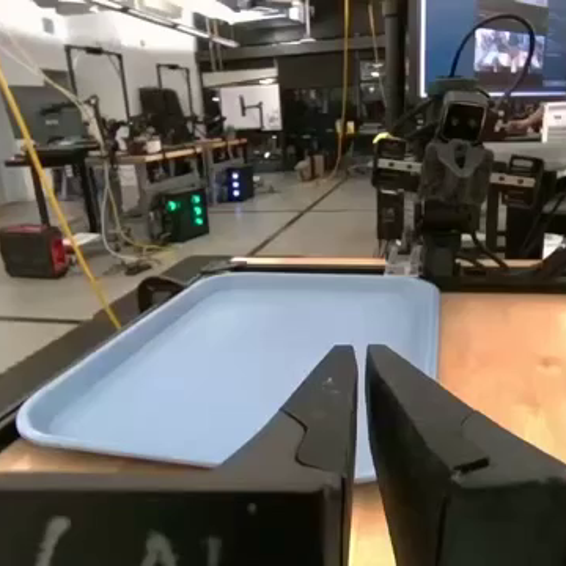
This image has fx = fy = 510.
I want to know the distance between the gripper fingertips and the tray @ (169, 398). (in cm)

Around 42.0 centimetres.

